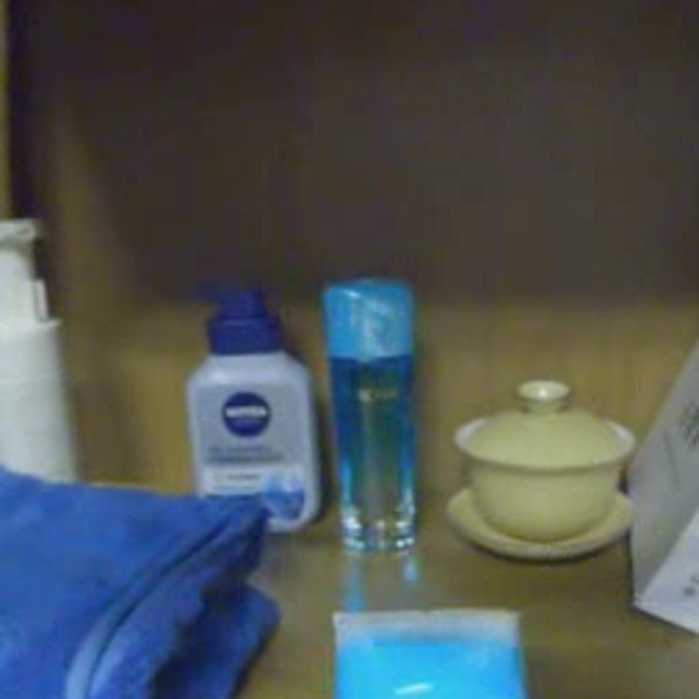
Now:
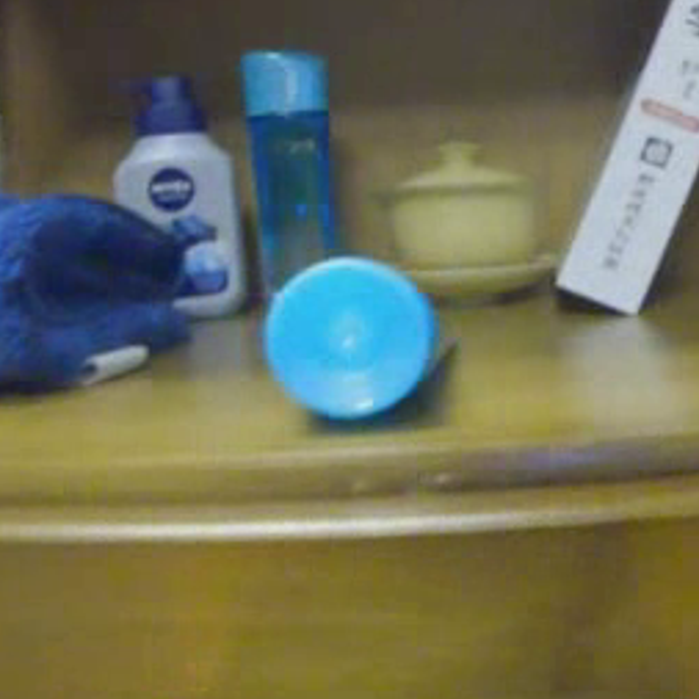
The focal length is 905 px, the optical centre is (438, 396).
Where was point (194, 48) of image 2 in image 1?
[263, 203]
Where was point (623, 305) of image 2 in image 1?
[696, 626]
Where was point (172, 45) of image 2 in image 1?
[238, 197]
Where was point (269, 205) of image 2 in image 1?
[348, 442]
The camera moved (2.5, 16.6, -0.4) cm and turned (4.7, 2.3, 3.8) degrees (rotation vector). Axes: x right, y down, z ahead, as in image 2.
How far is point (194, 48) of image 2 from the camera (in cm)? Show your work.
Match in image 1: (263, 203)
Lens distortion: too large to triangulate
Depth by eye ~ 47.6 cm
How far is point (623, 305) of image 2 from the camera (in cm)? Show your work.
Match in image 1: (696, 626)
Lens distortion: too large to triangulate
Depth by eye ~ 34.0 cm
